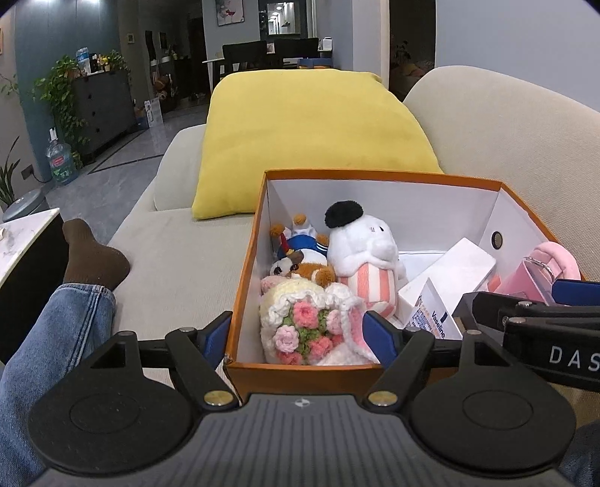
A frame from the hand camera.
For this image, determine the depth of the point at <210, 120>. About 0.5 meters.
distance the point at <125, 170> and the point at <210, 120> About 1.9 meters.
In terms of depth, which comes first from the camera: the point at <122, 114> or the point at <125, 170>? The point at <125, 170>.
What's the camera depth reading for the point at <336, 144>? About 0.4 meters.
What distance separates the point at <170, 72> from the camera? About 3.3 meters.
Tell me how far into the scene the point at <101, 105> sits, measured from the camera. About 2.1 meters.
